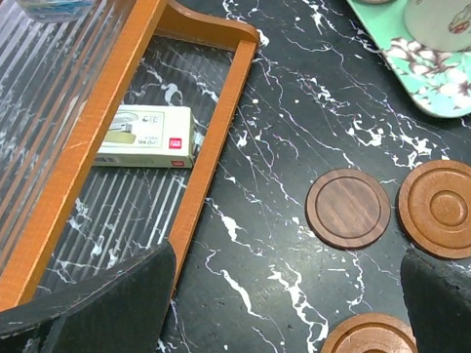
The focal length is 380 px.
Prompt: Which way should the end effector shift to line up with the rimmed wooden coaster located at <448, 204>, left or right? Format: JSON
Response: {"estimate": "right"}

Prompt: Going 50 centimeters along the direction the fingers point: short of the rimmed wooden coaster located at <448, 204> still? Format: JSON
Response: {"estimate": false}

